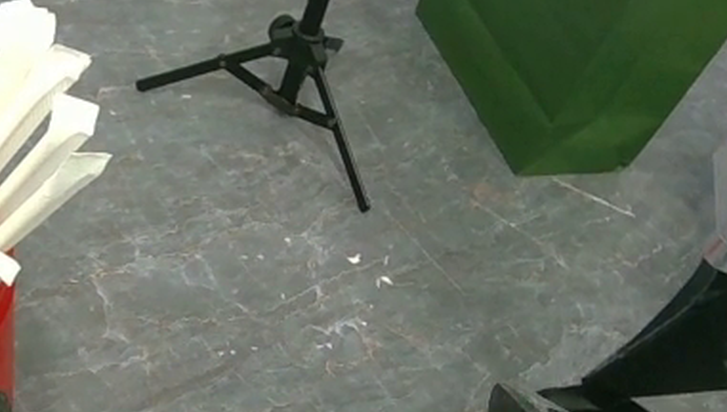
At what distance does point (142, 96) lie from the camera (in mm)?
597

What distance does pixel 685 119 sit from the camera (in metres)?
0.811

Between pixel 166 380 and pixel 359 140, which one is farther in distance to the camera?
pixel 359 140

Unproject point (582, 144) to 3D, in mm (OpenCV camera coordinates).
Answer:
(165, -45, 670)

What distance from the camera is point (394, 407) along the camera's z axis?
0.483 meters

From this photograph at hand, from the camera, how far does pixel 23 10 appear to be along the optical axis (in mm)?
281

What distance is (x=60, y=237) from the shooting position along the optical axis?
1.594 feet

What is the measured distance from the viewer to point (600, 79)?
0.618 meters

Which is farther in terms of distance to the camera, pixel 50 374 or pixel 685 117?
pixel 685 117

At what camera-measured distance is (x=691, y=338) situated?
13.35 inches

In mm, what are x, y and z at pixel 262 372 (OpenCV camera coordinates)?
(-59, 97, 467)

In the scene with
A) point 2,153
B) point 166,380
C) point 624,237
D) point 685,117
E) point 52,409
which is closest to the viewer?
point 2,153

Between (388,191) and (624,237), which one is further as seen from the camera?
(624,237)

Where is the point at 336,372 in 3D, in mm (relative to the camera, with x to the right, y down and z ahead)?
(-17, 99, 485)

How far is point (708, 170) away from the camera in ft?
2.510

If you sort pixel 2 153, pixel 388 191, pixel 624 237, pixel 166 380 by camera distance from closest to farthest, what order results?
pixel 2 153, pixel 166 380, pixel 388 191, pixel 624 237

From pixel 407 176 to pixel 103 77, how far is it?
0.235m

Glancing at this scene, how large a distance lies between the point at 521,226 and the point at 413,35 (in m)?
0.222

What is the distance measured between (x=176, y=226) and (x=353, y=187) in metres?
0.133

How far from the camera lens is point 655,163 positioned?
2.446ft

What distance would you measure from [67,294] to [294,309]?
0.138 meters

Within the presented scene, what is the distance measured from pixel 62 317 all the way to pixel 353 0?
43.6 cm

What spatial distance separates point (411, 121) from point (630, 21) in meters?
0.173
